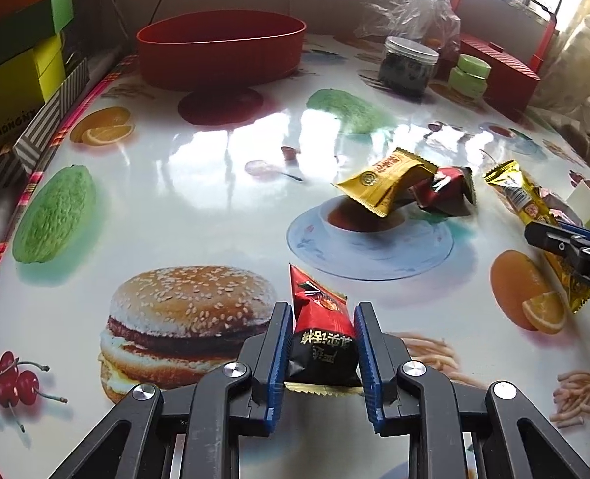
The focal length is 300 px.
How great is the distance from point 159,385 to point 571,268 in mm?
263

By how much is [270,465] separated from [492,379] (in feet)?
0.408

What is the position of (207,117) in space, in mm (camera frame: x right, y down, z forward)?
(-80, -108, 246)

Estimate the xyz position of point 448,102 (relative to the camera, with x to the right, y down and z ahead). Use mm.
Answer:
(204, -186, 339)

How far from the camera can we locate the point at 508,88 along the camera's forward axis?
37.5 cm

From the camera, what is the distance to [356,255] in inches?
6.75

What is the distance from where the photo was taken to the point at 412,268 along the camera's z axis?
0.169 m

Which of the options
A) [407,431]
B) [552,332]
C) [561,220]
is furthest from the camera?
[561,220]

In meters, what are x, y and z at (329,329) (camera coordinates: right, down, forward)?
(0.012, 0.032, 0.102)

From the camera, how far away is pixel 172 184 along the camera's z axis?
192 millimetres

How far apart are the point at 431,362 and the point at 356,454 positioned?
0.060m

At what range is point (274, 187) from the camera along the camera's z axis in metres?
0.199

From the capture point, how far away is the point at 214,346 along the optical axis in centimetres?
13.2

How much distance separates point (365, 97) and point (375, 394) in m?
0.310

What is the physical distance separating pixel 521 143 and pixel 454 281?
29.5cm

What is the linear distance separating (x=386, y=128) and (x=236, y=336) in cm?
22.8

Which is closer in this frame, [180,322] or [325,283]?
[180,322]

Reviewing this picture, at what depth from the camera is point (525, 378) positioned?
12.7 cm

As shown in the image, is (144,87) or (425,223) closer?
(425,223)

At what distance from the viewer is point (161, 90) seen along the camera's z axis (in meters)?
0.278

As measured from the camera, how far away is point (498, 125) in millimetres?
325

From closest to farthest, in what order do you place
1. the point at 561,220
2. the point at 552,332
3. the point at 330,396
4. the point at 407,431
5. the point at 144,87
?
the point at 407,431
the point at 330,396
the point at 552,332
the point at 561,220
the point at 144,87

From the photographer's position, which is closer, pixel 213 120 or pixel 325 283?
pixel 325 283
